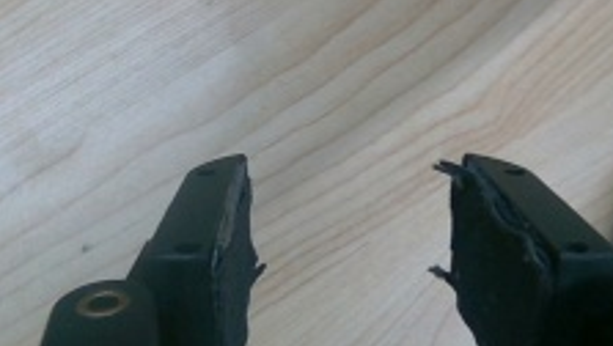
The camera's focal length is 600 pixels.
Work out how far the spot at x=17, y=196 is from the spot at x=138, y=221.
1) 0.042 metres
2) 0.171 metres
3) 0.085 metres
1
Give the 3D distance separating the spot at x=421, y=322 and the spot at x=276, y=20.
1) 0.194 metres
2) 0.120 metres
2
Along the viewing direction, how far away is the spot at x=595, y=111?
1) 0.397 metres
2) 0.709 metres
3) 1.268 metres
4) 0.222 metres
4
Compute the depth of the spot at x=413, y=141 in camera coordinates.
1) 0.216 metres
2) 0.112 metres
1
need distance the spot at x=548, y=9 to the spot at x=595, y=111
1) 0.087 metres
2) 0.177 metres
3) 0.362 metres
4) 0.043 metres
4
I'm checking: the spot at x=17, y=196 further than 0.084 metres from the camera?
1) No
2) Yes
2
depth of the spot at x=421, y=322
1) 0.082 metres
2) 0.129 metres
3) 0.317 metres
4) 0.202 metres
4
